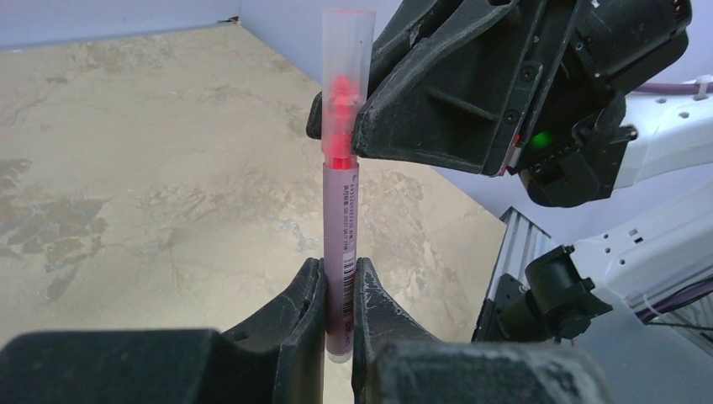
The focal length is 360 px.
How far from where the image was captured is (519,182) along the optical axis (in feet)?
2.33

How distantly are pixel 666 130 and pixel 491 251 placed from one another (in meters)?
0.41

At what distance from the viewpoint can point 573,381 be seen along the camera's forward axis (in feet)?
0.10

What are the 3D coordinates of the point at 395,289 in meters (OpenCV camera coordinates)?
(0.045, 0.110, 0.479)

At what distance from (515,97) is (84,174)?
0.44 metres

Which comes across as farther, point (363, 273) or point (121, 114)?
point (121, 114)

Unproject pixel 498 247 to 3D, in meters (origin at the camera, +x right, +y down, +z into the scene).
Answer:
(0.244, 0.073, 0.644)

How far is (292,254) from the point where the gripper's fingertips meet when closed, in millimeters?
308

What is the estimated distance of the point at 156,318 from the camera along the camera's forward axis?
13.07 inches

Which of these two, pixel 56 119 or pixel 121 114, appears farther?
pixel 121 114

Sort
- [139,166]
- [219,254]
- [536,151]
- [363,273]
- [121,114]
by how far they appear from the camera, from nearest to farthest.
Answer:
[363,273] < [536,151] < [219,254] < [139,166] < [121,114]

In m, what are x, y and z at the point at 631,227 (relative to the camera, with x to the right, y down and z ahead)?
(0.287, 0.023, 0.380)

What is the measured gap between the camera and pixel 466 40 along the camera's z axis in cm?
12.0

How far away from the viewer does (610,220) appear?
66.1cm

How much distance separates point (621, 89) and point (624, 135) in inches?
1.41

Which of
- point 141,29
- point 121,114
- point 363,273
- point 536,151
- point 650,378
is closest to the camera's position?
point 363,273

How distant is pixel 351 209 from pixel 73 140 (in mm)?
460

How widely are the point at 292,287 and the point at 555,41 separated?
0.14 meters

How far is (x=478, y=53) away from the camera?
0.476 feet

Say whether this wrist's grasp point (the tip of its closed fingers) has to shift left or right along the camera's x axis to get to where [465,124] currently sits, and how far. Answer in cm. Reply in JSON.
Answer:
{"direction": "right", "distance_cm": 5.0}

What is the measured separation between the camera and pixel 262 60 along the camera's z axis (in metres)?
0.72

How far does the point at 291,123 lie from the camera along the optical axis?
0.62 m

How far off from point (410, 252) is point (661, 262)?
29.0 cm

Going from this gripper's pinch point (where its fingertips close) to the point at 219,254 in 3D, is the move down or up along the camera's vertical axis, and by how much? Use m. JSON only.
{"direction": "down", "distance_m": 0.030}

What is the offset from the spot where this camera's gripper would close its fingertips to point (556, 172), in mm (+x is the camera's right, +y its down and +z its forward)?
(139, -47, 95)

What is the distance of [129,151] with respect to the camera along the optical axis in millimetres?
439

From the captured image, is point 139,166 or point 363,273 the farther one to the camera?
point 139,166
